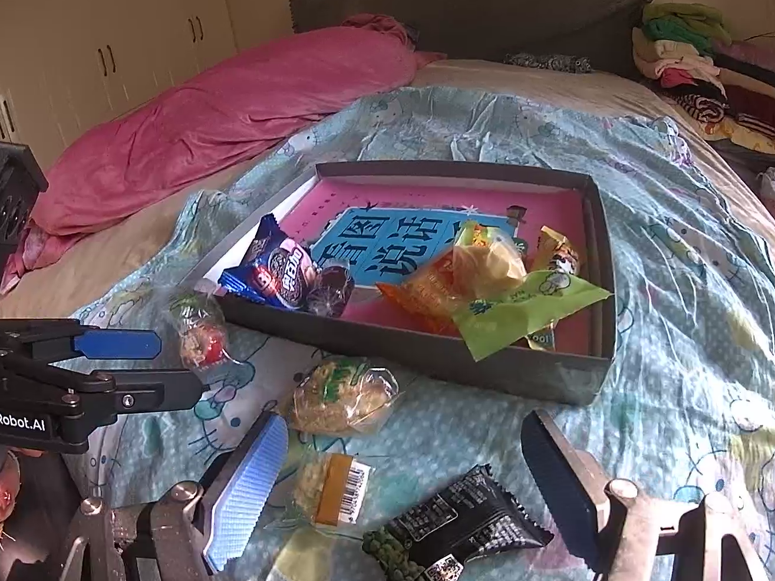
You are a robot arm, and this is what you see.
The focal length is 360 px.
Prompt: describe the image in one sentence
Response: Robot grippers are positioned around several wrapped snacks on a light blue patterned sheet, with more snacks in a shallow dark-sided box, a pink duvet behind and a pile of folded clothes at the upper right.

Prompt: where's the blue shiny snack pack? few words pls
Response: in the shallow box, left side

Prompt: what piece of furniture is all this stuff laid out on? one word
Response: bed

Prompt: Which is farther away in this picture, the black-green pack at [446, 540] or the blue Oreo pack at [281, 271]?
Response: the blue Oreo pack

Prompt: For this photo, is the green pack at [520, 310] or the pink duvet at [222, 112] closer to the camera?
Response: the green pack

